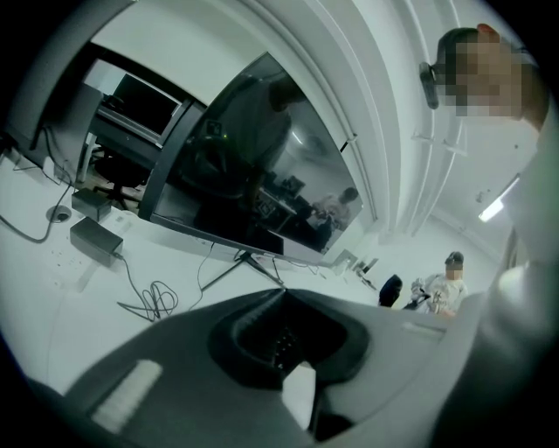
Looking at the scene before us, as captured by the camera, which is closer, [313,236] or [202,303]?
[202,303]

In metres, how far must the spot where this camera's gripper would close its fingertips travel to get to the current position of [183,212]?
0.24

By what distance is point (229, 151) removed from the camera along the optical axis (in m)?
0.21

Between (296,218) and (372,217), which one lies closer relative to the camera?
(296,218)

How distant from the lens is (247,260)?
1.532 ft

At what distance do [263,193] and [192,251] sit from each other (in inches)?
10.71

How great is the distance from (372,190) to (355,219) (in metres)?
0.43

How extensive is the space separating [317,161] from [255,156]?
0.16 m

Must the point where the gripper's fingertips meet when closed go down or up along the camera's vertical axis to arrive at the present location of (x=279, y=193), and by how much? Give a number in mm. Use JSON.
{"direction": "up", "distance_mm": 126}

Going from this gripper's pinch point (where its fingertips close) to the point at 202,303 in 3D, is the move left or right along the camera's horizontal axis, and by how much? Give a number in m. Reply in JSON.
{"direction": "left", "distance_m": 0.180}

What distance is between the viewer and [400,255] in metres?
2.14

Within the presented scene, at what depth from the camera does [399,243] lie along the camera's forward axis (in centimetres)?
221.7

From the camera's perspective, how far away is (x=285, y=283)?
52.1 cm

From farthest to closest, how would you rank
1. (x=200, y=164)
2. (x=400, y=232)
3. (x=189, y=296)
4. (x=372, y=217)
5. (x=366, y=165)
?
(x=400, y=232) → (x=372, y=217) → (x=366, y=165) → (x=189, y=296) → (x=200, y=164)

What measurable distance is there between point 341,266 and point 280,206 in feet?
3.83

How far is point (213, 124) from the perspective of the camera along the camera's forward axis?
0.561ft

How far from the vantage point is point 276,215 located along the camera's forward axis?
1.114 feet

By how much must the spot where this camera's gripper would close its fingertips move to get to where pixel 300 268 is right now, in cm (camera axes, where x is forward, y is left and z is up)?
(67.3, -10.3, -21.8)

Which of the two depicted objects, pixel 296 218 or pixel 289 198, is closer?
pixel 289 198

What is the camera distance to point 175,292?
0.21 metres

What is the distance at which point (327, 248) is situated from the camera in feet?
1.96

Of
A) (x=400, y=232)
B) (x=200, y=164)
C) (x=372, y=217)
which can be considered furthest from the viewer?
(x=400, y=232)

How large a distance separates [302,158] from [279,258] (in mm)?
320

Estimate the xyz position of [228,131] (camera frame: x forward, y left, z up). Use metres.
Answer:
(0.189, 0.091, 0.158)

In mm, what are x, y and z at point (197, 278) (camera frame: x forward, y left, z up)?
(279, 207, -134)

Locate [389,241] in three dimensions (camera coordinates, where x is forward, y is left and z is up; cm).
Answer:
(234.6, -230.6, -36.2)

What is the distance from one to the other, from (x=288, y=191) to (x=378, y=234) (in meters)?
2.42
